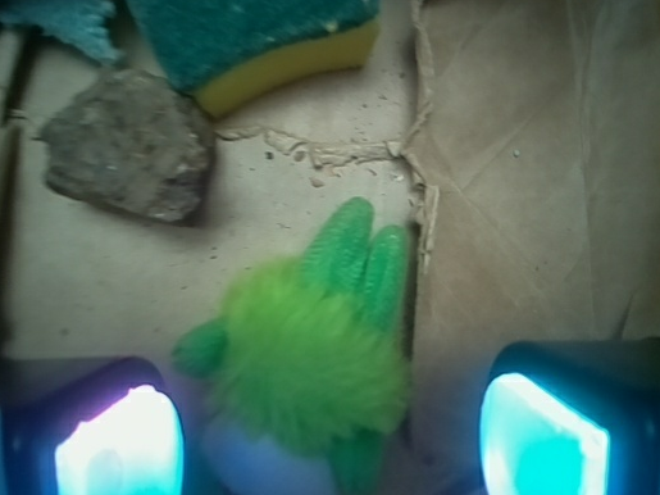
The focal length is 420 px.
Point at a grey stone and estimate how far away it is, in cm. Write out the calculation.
Position in the image: (132, 141)
Edges: (112, 208), (145, 73)
Size in the image = sqrt((145 - 112)^2 + (208 - 73)^2) = 139 px
Actual size ≈ 3.1 cm
Depth = focal length * actual size / size in the image = 420 * 3.1 / 139 = 9.4 cm
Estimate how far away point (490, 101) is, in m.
0.120
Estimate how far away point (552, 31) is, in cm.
12.5
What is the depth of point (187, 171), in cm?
8.8
